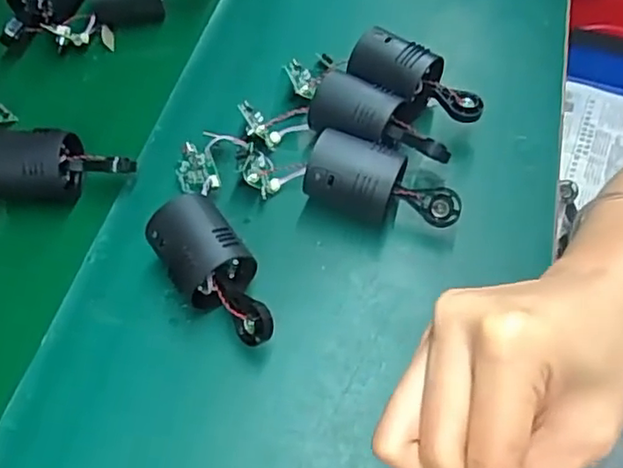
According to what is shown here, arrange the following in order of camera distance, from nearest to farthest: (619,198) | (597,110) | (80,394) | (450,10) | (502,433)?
(502,433), (619,198), (80,394), (450,10), (597,110)

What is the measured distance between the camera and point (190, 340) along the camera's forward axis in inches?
17.05

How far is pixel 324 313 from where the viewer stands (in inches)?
17.49

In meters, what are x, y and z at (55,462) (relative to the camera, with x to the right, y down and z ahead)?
(-0.164, 0.147, 0.395)

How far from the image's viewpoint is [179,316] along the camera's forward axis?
44.4 cm

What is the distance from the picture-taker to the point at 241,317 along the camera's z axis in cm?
40.7

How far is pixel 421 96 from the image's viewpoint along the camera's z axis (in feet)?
1.73

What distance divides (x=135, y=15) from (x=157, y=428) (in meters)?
0.42

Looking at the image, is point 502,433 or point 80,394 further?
point 80,394

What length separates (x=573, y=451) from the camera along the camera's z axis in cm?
20.0

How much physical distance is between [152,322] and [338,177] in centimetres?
17.0

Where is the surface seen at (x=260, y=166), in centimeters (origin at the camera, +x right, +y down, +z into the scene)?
(-4.1, -5.5, 50.4)

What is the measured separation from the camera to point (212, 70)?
60.8 cm

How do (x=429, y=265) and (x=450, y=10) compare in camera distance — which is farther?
(x=450, y=10)

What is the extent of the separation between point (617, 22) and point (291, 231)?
92.6cm

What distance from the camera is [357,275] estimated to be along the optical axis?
463 mm

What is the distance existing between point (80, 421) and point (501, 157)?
1.263ft

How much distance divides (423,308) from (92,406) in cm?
23.7

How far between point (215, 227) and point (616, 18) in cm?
99.1

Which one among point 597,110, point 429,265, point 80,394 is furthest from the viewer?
point 597,110

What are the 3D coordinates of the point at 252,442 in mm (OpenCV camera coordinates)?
(-38, 134, 396)

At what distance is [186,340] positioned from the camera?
0.43m

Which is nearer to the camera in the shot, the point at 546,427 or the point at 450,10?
the point at 546,427
